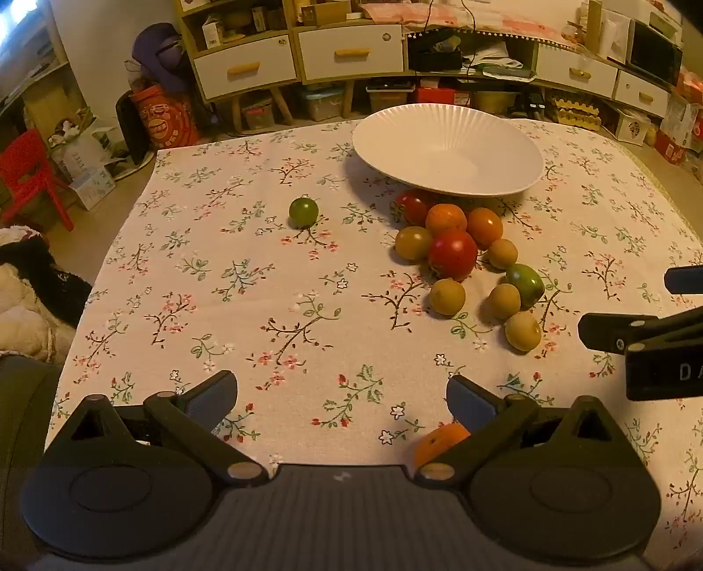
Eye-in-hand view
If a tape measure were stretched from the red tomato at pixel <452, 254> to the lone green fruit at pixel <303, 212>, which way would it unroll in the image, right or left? left
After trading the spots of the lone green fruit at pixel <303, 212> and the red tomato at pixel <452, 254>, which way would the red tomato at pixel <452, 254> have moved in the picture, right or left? left
